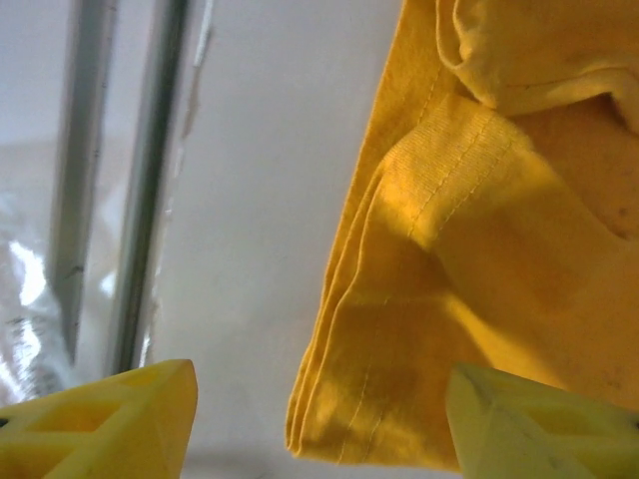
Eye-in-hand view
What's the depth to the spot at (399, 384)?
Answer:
11.7 cm
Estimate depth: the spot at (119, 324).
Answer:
11.5 cm
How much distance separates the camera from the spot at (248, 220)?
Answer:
11.0 cm
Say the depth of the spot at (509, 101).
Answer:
9.4 cm
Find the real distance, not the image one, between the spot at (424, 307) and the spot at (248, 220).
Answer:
5.8 cm
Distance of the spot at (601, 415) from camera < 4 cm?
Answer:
no
